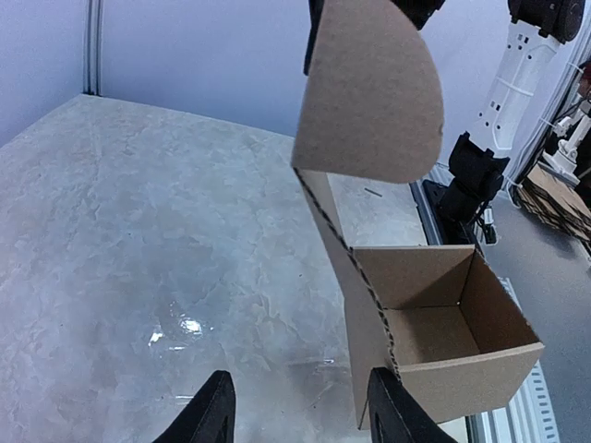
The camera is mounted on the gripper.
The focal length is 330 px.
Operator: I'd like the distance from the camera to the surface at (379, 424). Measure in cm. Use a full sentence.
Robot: The surface at (379, 424) lies at roughly 8.0 centimeters from the camera.
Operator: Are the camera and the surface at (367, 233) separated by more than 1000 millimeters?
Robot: No.
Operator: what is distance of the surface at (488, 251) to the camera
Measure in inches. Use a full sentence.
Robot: Seen from the camera, the surface at (488, 251) lies at a depth of 18.8 inches.
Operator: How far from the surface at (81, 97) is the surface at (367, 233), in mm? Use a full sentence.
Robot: The surface at (367, 233) and the surface at (81, 97) are 624 millimeters apart.
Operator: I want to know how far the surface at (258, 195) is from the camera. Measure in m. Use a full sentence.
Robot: The surface at (258, 195) sits 0.441 meters from the camera.
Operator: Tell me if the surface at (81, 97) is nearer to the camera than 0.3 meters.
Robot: No.
